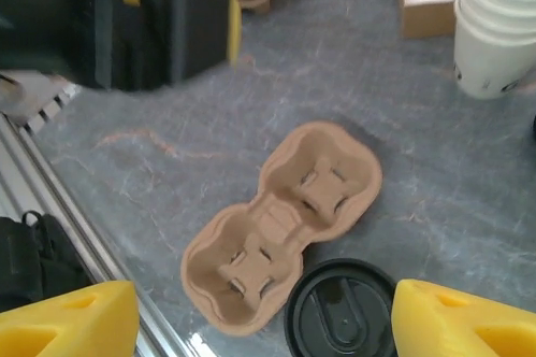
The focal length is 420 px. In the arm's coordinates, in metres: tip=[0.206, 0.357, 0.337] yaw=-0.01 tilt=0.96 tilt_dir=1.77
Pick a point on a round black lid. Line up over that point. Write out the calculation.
Round black lid: pixel (345, 325)
Where the gripper would land: (356, 335)
Gap right in the picture ≈ -0.006 m
Gap up in the picture ≈ 0.007 m
Picture right, in the arm's axes = (cos(yaw), sin(yaw)) = (cos(-0.01), sin(-0.01)) = (1.000, -0.010)
Picture up, in the arm's axes = (-sin(yaw), cos(yaw)) = (0.010, 1.000)
Move = gap right · picture right + gap up · picture up = -0.006 · (1.000, -0.010) + 0.007 · (0.010, 1.000) = (-0.006, 0.007) m
Goal = tip + move = (0.206, 0.357) + (-0.006, 0.007) = (0.200, 0.364) m
Distance to move = √((-0.006)² + 0.007²) = 0.009 m
Already lined up (within 0.02 m)? 0.009 < 0.02, so yes
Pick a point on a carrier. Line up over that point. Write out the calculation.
Carrier: pixel (281, 225)
Where the gripper would land: (356, 335)
Gap right in the picture ≈ -0.063 m
Gap up in the picture ≈ 0.095 m
Picture right, in the arm's axes = (cos(yaw), sin(yaw)) = (cos(-0.01), sin(-0.01)) = (1.000, -0.010)
Picture up, in the arm's axes = (-sin(yaw), cos(yaw)) = (0.010, 1.000)
Move = gap right · picture right + gap up · picture up = -0.063 · (1.000, -0.010) + 0.095 · (0.010, 1.000) = (-0.062, 0.096) m
Goal = tip + move = (0.206, 0.357) + (-0.062, 0.096) = (0.144, 0.453) m
Distance to move = √((-0.062)² + 0.096²) = 0.114 m
Already lined up (within 0.02 m)? 0.114 ≥ 0.02, so no
